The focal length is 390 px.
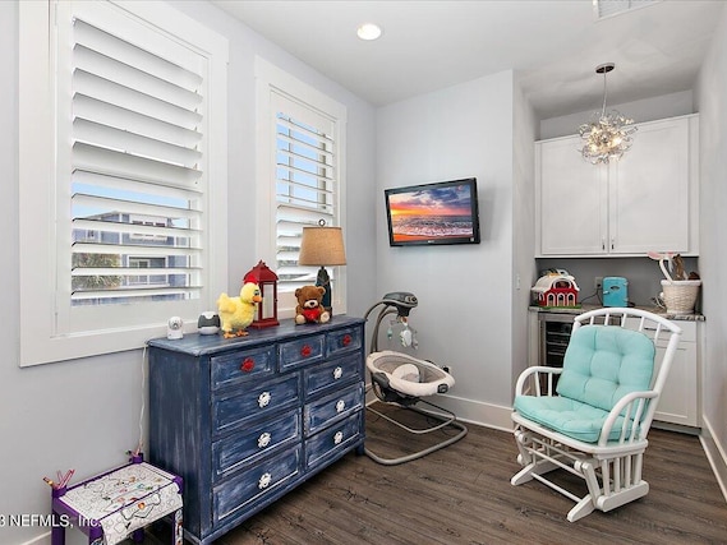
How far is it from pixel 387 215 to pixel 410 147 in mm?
663

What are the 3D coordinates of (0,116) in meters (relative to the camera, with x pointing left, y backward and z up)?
(1.44, -1.57, 0.62)

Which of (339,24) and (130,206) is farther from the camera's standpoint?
(339,24)

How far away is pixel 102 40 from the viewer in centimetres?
188

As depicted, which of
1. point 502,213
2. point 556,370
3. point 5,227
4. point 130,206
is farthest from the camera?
point 502,213

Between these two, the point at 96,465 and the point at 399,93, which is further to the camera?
the point at 399,93

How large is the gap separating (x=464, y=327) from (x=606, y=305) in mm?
1426

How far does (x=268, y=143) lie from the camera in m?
2.70

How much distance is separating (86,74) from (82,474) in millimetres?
1830

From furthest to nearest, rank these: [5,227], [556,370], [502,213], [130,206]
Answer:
1. [502,213]
2. [556,370]
3. [130,206]
4. [5,227]

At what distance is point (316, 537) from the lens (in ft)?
6.18

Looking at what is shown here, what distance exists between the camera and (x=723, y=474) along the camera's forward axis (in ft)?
7.32

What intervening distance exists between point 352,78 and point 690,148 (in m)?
2.86

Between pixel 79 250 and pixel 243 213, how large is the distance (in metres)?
0.95

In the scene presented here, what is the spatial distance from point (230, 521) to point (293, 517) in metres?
0.34

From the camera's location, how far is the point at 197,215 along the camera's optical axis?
89.3 inches

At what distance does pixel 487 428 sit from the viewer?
3.16 meters

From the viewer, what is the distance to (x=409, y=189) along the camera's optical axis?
11.4 feet

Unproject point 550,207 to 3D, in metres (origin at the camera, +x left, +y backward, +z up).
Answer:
(-1.84, -3.84, 0.64)

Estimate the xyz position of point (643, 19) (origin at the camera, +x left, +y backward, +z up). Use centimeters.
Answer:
(-178, -247, 161)

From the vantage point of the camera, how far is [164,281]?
2131 millimetres

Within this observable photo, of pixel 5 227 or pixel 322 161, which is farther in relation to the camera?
pixel 322 161

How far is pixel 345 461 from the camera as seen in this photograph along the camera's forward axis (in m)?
2.62
